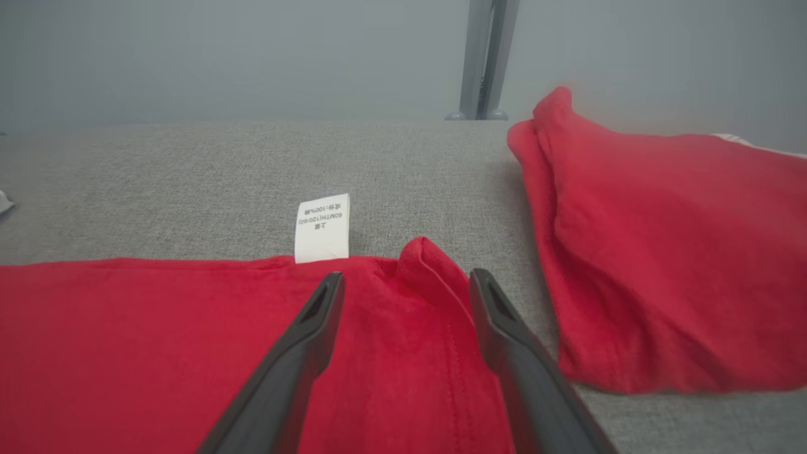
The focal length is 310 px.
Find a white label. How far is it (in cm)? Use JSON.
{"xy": [321, 229], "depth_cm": 14.0}
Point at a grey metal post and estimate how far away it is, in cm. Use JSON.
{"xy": [485, 56], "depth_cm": 49.7}
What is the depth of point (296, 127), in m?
0.273
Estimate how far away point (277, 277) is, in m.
0.146
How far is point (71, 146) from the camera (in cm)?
26.4
